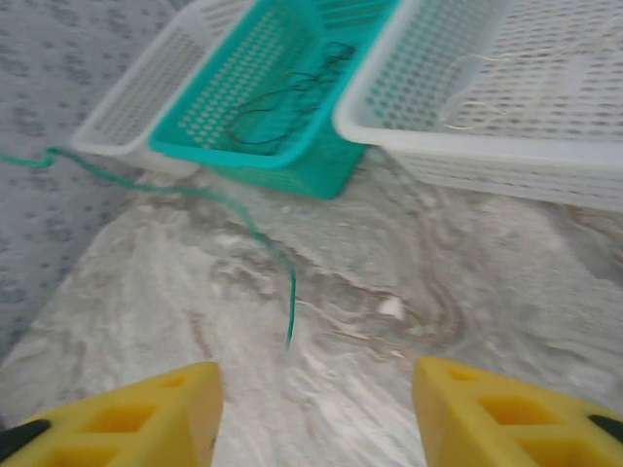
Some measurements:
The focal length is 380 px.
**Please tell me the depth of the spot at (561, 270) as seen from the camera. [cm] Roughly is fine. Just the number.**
26

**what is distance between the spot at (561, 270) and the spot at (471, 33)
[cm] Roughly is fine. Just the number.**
27

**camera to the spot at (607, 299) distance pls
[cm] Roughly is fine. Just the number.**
24

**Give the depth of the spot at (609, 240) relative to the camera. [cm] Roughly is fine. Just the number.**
26

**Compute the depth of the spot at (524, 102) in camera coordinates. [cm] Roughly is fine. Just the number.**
34

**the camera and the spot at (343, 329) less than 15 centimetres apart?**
No

